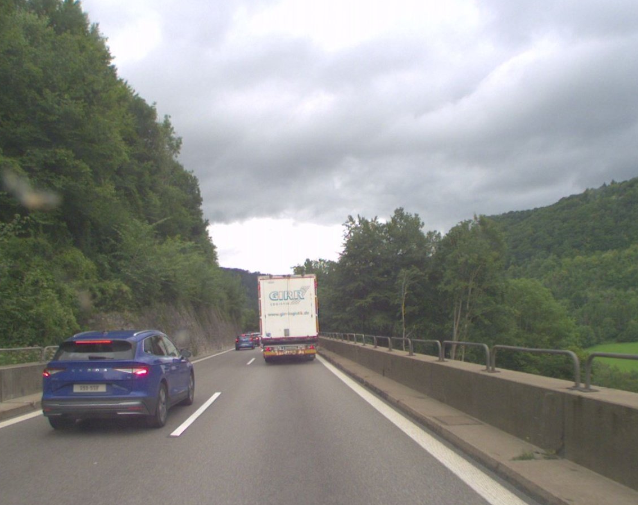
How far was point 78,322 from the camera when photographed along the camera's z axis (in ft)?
76.0

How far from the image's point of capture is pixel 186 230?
206 ft

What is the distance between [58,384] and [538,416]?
5960 mm

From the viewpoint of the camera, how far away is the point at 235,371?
20.3 m

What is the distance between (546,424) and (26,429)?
21.0 feet

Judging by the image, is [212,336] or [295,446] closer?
[295,446]

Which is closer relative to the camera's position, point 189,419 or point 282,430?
point 282,430

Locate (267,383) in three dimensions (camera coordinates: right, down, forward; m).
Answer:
(-1.54, 3.75, 15.44)

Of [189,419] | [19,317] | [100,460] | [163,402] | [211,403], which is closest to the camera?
[100,460]

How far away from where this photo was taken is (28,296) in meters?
19.9

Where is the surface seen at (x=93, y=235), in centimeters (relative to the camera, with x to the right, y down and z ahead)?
(-1237, -94, 2908)

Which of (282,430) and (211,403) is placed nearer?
(282,430)

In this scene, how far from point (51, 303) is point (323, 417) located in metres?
16.6

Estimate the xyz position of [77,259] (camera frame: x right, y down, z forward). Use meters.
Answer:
(-11.07, 0.29, 24.15)

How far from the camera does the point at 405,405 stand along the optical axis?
978cm

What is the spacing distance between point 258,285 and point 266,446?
16.2m

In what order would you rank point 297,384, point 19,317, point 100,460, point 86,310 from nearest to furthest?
1. point 100,460
2. point 297,384
3. point 19,317
4. point 86,310

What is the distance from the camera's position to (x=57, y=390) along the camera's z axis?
21.9 feet

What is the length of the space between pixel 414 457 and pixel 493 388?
1.95 metres

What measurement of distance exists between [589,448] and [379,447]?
2.44 m

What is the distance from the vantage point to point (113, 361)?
274 inches

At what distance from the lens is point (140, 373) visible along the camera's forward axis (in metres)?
7.41

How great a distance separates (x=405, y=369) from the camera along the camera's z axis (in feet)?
42.3
